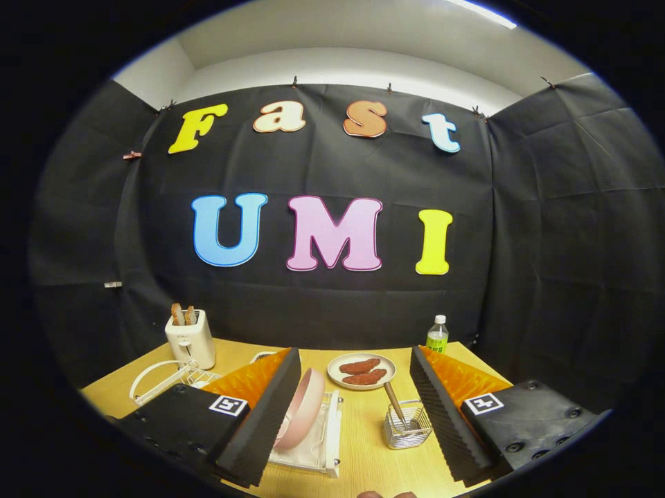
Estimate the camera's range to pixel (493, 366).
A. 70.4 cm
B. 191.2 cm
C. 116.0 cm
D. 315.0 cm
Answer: A
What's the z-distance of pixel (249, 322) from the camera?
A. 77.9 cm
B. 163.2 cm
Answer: A
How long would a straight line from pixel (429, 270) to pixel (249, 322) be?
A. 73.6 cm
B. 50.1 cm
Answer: A
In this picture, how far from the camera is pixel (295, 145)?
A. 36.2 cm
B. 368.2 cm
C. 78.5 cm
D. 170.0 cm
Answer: C
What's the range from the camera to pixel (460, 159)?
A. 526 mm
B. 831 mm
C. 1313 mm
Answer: B
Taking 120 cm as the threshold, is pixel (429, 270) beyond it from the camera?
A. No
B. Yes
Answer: A
